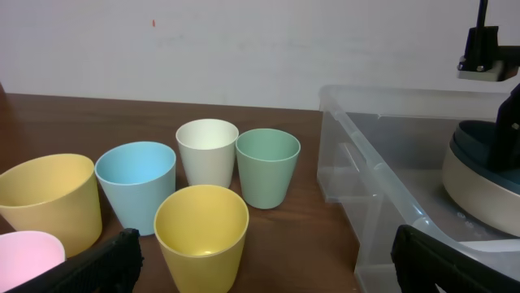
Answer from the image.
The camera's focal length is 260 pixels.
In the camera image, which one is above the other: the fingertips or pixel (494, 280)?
the fingertips

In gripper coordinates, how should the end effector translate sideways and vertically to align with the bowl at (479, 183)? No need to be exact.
25 centimeters right, then 10 centimeters down

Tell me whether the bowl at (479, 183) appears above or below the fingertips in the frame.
above

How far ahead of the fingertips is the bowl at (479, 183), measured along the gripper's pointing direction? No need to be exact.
18 centimeters

